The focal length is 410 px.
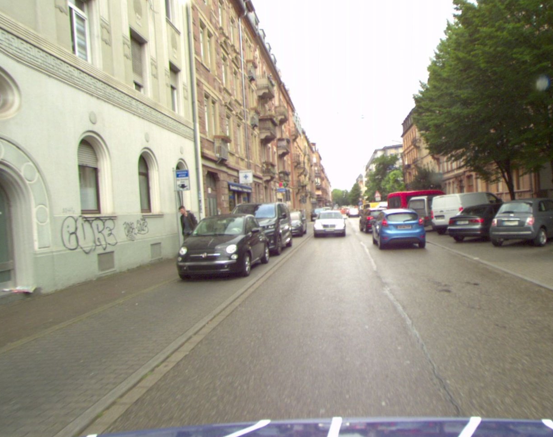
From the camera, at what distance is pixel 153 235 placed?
14077mm

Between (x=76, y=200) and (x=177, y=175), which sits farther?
(x=177, y=175)

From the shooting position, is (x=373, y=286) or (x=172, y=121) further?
(x=172, y=121)

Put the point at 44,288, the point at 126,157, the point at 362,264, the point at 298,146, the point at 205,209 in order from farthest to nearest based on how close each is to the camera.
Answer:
1. the point at 298,146
2. the point at 205,209
3. the point at 126,157
4. the point at 362,264
5. the point at 44,288

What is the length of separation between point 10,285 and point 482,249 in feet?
42.0

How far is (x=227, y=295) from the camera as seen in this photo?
332 inches

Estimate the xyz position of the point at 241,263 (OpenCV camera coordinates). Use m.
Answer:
(-0.69, 1.00, 9.49)

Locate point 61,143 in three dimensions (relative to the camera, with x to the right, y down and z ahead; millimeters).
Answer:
(-4695, -1692, 10111)

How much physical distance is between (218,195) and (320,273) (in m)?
12.0

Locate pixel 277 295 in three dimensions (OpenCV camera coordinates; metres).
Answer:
(0.11, 1.50, 8.14)

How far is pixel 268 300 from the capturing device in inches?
307

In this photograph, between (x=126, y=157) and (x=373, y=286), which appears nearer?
(x=373, y=286)

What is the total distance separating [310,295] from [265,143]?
2875 centimetres

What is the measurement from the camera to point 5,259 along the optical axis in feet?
28.8

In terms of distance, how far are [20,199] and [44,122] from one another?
5.90 ft

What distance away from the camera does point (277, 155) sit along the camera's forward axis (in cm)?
4155

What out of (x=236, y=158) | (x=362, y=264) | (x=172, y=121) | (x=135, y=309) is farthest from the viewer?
(x=236, y=158)

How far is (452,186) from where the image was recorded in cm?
4806

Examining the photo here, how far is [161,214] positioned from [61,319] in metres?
7.52

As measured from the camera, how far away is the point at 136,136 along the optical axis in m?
13.4

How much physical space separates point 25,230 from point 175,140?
8.15 m

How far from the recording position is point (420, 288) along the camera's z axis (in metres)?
7.98

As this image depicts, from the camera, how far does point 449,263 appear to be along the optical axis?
35.7 ft
